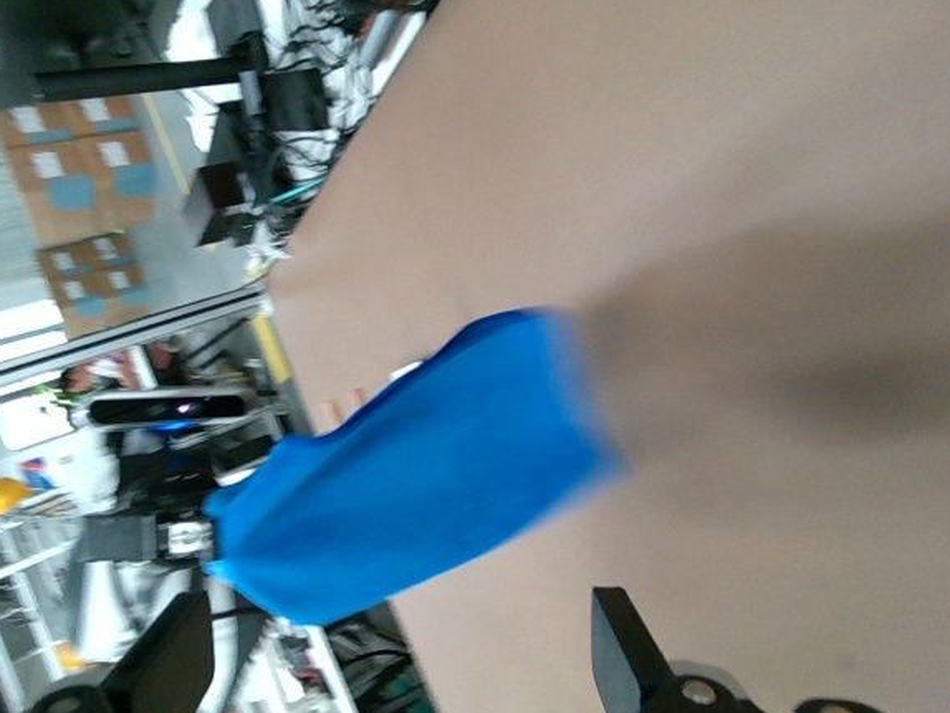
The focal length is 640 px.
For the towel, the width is 0.103 metres.
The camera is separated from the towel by 0.348 metres.
